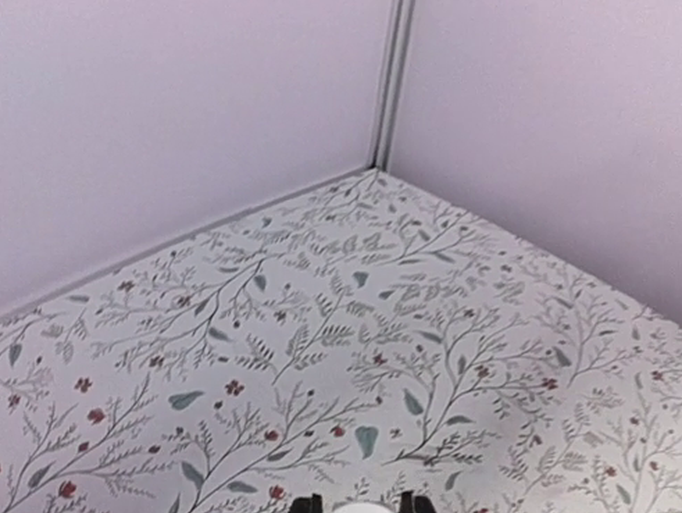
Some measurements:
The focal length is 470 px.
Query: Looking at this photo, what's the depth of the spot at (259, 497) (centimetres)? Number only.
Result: 31.8
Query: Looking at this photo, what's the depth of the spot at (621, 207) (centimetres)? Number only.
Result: 62.2
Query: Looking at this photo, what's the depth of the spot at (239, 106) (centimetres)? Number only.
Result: 59.7
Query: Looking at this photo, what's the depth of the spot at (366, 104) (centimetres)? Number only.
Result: 79.9
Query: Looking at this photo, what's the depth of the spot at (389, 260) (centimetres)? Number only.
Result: 60.0
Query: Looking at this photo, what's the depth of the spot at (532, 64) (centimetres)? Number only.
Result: 63.8
